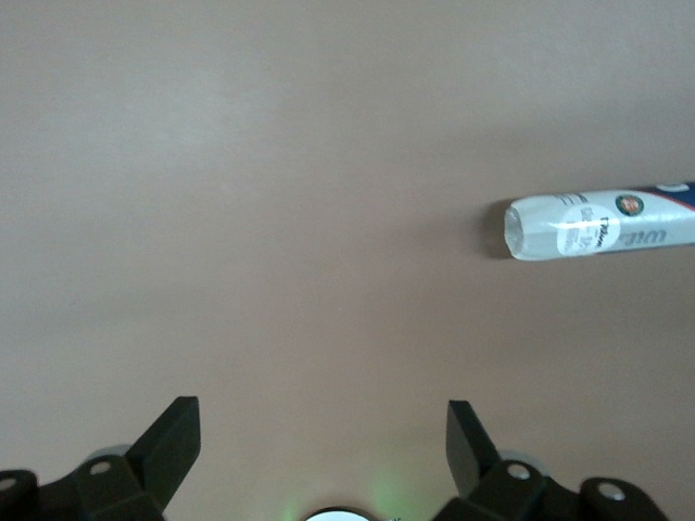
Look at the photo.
[request] So how far away from us is the surface at (675, 119) in this picture?
A: 49.8 centimetres
B: 104.5 centimetres
[reply] A
[request] How long would a straight line from the surface at (404, 251) to the surface at (228, 240) be?
A: 13.4 centimetres
B: 22.6 centimetres
C: 8.0 centimetres
[reply] B
[request] Given the surface at (163, 485) and the surface at (206, 92), return the one farther from the camera.
A: the surface at (206, 92)
B: the surface at (163, 485)
[reply] A
[request] Could you estimate how far the surface at (70, 203) is from the camera?
A: 17.5 centimetres
B: 52.0 centimetres
C: 89.6 centimetres
D: 30.1 centimetres
[reply] B
[request] Depth reading at the surface at (299, 360)?
A: 59.1 centimetres
B: 128.1 centimetres
[reply] A
